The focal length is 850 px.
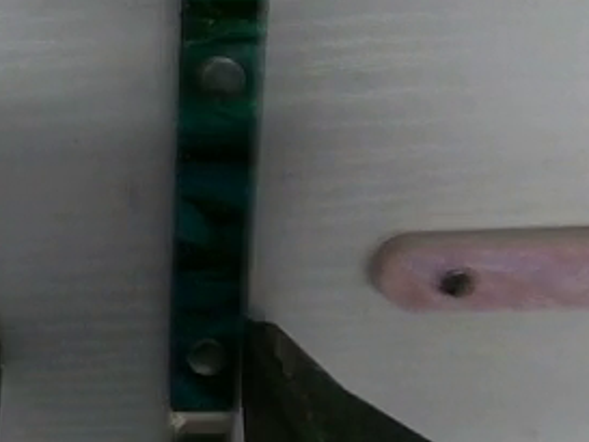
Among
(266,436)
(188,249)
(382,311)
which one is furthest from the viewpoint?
(382,311)

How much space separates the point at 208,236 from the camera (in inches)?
5.23

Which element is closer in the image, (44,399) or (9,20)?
(9,20)

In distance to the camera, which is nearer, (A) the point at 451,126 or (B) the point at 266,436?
(B) the point at 266,436

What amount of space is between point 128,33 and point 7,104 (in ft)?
0.072

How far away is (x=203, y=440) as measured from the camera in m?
0.154

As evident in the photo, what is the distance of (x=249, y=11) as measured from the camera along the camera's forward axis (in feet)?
0.394

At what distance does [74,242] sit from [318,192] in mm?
41

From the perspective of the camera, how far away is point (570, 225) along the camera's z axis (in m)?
0.152

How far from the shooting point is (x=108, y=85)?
0.128 m

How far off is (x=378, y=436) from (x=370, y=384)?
66 millimetres

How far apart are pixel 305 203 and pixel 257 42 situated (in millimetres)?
31

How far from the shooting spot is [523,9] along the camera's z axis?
5.32 inches

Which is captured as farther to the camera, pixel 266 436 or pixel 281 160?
pixel 281 160

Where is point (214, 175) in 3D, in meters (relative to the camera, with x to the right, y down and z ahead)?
(-0.012, -0.007, 0.128)

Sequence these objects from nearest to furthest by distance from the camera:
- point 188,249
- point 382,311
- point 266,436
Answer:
point 266,436 → point 188,249 → point 382,311

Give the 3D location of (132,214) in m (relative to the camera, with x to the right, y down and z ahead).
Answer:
(-0.027, -0.001, 0.138)

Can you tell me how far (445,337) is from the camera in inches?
6.24

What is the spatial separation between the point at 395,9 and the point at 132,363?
0.074 meters

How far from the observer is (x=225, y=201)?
0.131 metres

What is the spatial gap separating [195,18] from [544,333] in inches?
3.43

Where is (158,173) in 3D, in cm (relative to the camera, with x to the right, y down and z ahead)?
(-2.2, -0.8, 13.5)

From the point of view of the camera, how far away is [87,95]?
12.8 centimetres
